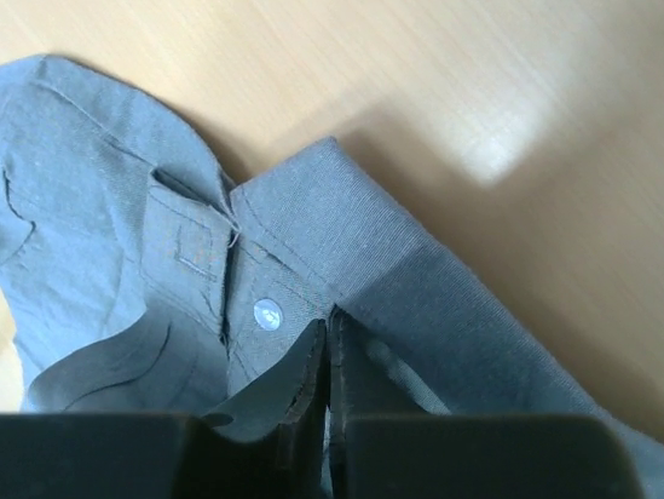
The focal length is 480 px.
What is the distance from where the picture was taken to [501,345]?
0.360ft

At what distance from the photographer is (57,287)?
254 millimetres

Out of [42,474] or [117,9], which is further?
[117,9]

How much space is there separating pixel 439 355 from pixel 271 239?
0.191 feet

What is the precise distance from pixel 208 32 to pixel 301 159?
56 millimetres

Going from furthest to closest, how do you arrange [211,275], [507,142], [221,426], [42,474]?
[211,275], [507,142], [221,426], [42,474]

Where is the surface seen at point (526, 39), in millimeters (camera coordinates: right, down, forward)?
(40, -43, 97)

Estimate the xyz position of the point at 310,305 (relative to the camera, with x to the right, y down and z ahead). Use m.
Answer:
(-0.006, 0.017, 0.141)

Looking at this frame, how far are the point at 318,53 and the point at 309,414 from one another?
93mm

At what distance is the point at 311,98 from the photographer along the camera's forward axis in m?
0.134

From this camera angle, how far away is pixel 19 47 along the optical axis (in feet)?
0.704

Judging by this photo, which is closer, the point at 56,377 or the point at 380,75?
the point at 380,75

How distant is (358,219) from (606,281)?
0.194ft

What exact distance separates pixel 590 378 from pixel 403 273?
0.054 meters

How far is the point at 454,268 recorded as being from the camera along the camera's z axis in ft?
0.364

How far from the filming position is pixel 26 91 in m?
0.193

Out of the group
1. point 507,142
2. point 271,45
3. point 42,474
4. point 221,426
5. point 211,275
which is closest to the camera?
point 42,474

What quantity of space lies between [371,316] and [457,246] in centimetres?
2.9

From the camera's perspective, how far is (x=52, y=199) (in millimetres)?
203

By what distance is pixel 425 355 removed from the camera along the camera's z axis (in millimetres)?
122

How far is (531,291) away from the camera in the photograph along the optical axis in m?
0.116

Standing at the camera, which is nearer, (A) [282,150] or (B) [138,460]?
(B) [138,460]

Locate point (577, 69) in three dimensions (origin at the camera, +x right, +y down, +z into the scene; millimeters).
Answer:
(48, -35, 93)
